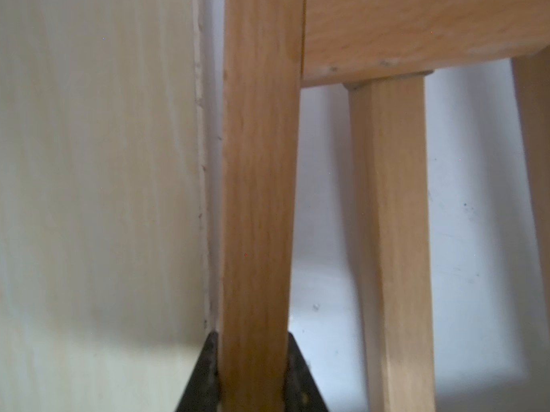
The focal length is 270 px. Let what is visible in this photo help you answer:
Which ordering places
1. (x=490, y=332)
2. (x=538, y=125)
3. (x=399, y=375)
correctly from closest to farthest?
(x=538, y=125)
(x=399, y=375)
(x=490, y=332)

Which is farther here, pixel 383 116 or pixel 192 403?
pixel 383 116

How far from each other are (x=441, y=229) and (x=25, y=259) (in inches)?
6.38

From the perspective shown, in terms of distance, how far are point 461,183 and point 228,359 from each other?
11.3 centimetres

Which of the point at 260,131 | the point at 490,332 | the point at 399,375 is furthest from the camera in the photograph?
the point at 490,332

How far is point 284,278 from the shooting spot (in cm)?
7.0

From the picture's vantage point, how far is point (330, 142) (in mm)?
110

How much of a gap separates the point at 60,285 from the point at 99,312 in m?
0.017

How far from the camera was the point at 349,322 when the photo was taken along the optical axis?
0.397 feet

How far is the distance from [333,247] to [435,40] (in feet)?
0.242

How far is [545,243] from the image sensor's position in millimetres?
94

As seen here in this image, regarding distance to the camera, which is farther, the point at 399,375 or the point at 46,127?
the point at 399,375

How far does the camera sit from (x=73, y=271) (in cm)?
9.3

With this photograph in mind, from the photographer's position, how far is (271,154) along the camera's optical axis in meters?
0.065

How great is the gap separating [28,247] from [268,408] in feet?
0.309

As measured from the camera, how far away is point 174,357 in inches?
4.15

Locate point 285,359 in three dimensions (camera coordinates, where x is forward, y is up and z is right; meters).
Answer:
(0.074, -0.038, 0.002)

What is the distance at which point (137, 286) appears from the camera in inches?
3.91

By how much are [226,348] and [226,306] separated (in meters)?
0.011

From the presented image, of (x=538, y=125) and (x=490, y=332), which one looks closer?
(x=538, y=125)

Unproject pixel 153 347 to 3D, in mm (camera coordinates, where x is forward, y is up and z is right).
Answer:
(103, -52, -48)

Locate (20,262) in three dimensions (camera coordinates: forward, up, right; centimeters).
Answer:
(8.8, -1.9, -9.1)

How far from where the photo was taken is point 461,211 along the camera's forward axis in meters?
0.123
